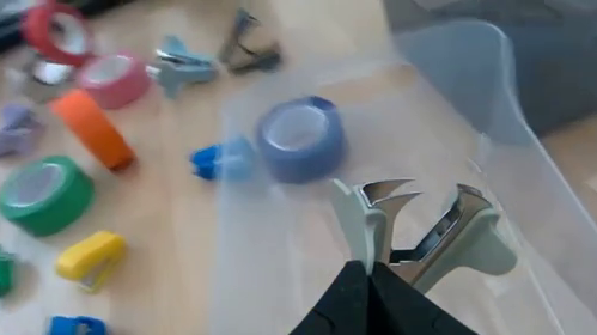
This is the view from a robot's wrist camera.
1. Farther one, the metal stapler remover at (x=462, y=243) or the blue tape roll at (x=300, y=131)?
Farther: the blue tape roll
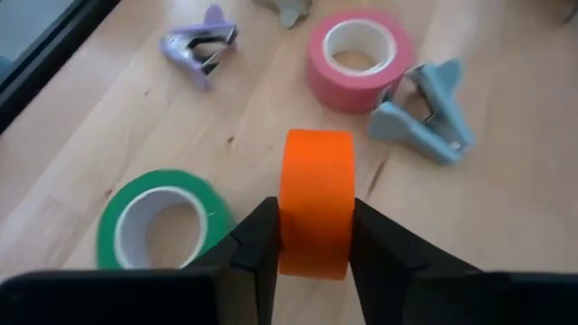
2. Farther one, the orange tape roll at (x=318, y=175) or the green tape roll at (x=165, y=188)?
Farther: the green tape roll
